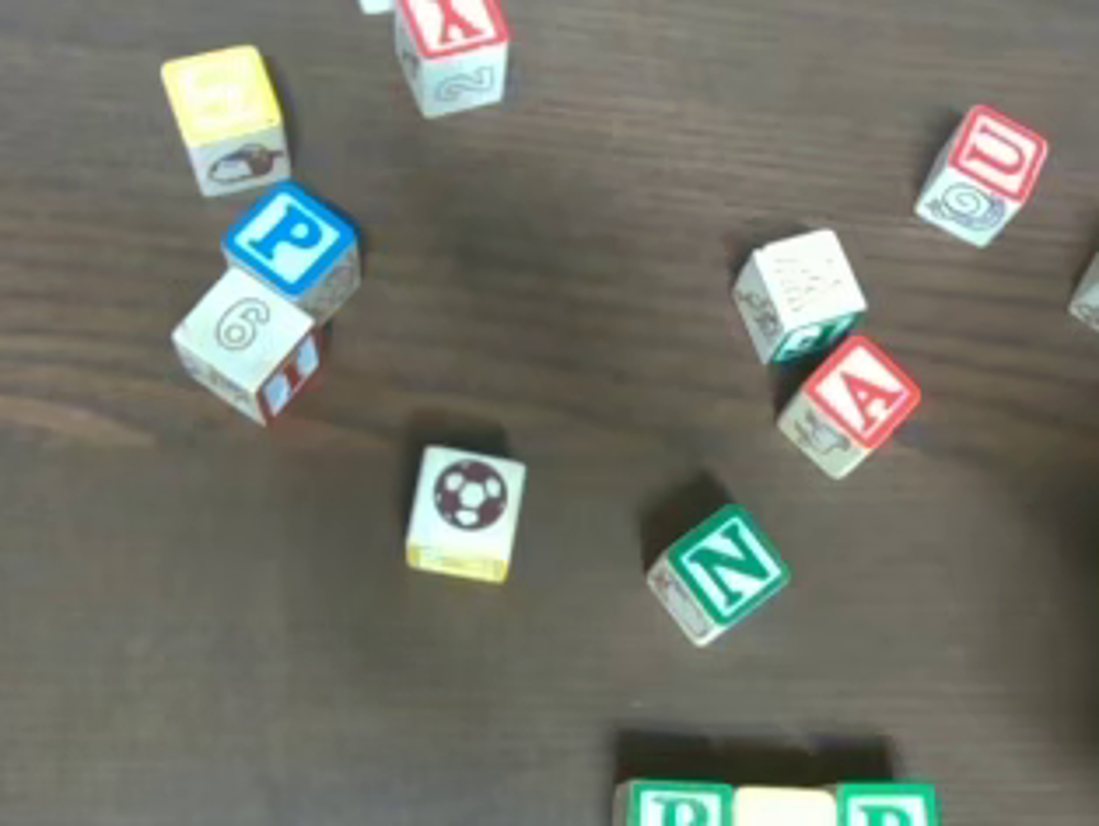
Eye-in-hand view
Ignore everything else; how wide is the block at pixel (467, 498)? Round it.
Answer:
1 inch.
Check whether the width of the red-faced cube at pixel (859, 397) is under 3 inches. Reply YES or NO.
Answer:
YES.
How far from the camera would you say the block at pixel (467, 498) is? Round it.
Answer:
13 inches.
